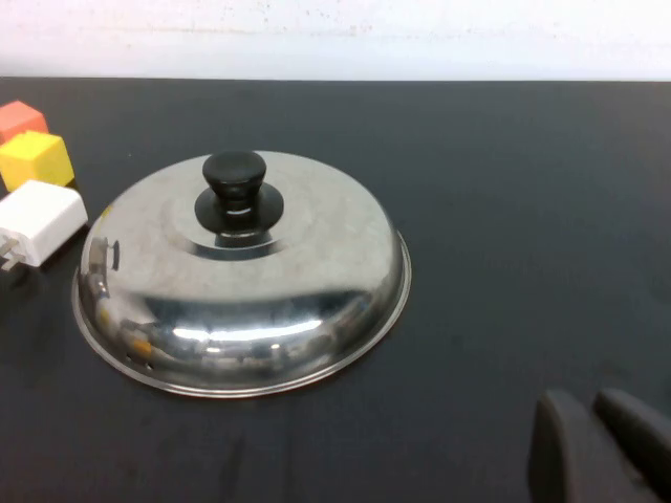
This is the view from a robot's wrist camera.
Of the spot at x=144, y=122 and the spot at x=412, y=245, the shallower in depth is the spot at x=412, y=245.
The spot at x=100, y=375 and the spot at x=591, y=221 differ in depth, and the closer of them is the spot at x=100, y=375.
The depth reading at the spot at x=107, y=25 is 63 cm.
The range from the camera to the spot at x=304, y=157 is 50 cm.
